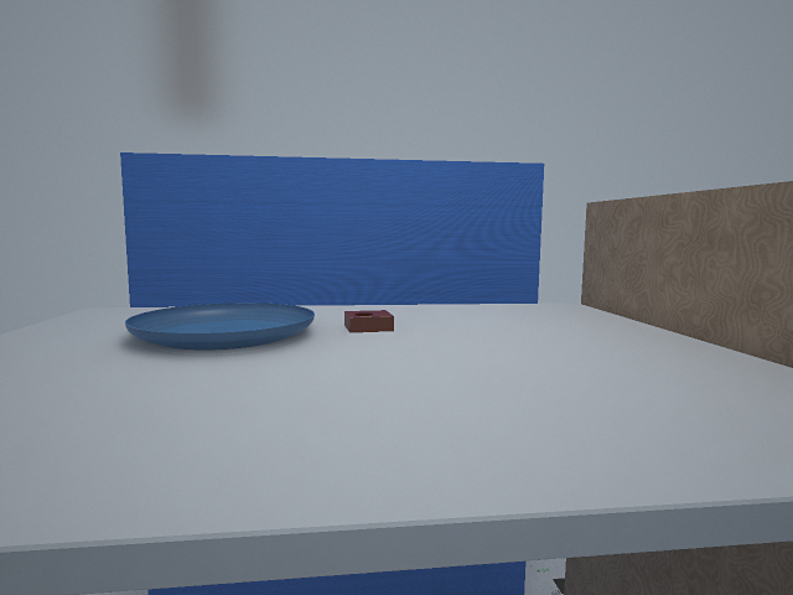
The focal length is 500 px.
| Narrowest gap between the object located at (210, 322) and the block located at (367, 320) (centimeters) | 5 cm |
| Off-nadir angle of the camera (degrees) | 82 degrees |
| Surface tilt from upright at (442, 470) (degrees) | 90 degrees |
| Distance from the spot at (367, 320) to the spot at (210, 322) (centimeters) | 27 cm |
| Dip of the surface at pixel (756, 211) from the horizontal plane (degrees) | 90 degrees |
